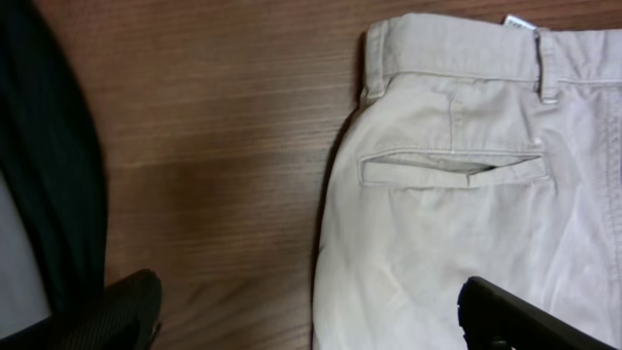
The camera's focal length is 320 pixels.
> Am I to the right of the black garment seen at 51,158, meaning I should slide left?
yes
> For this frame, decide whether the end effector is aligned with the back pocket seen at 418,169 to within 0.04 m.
no
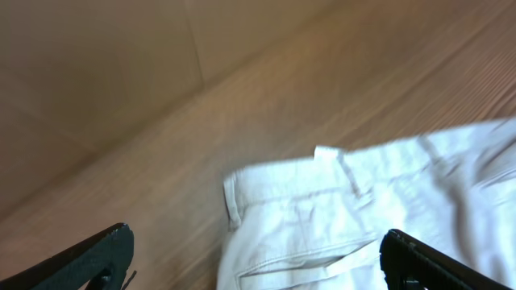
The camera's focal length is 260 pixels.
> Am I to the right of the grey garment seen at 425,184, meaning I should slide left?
no
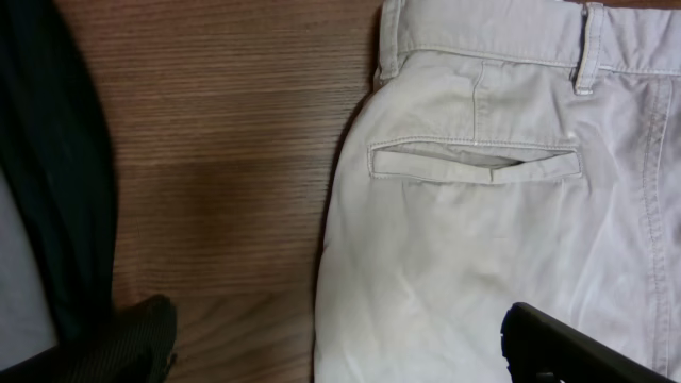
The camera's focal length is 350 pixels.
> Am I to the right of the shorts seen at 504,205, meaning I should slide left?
no
